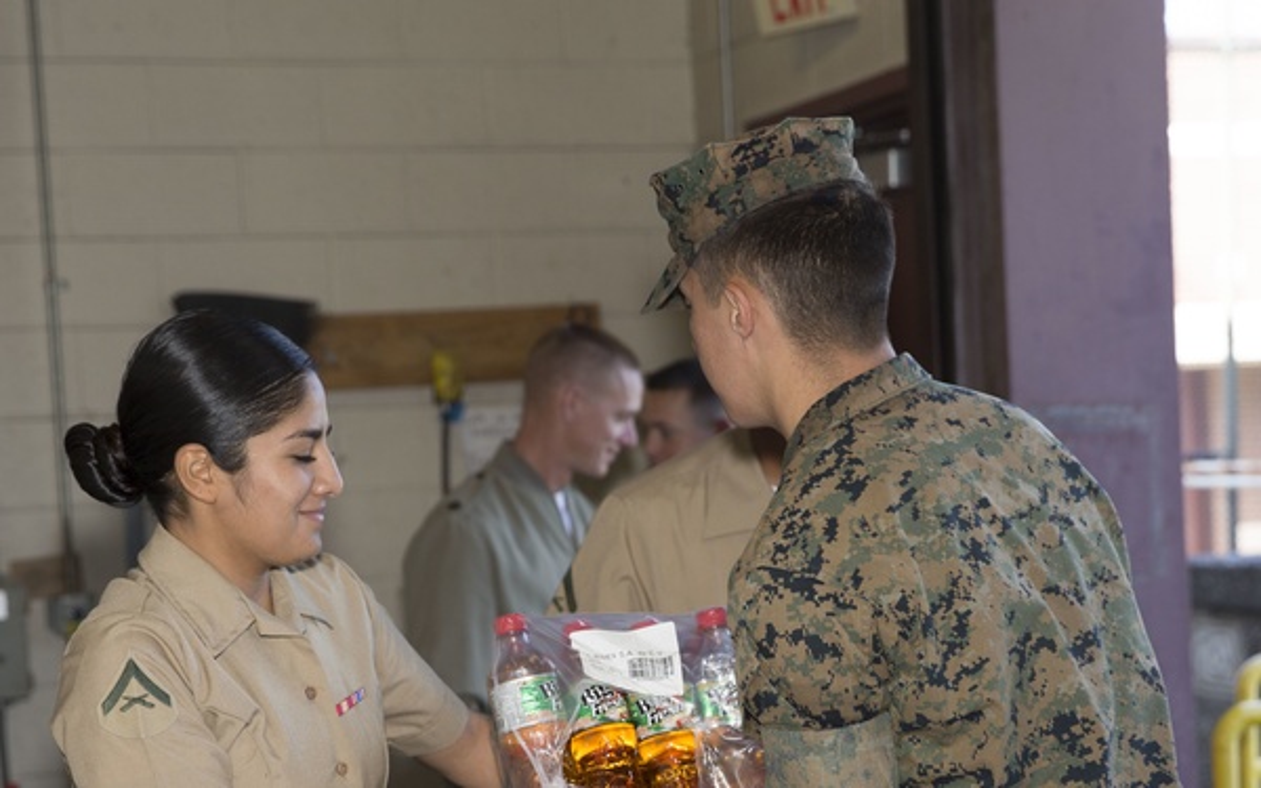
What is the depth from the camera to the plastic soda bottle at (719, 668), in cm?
201.6
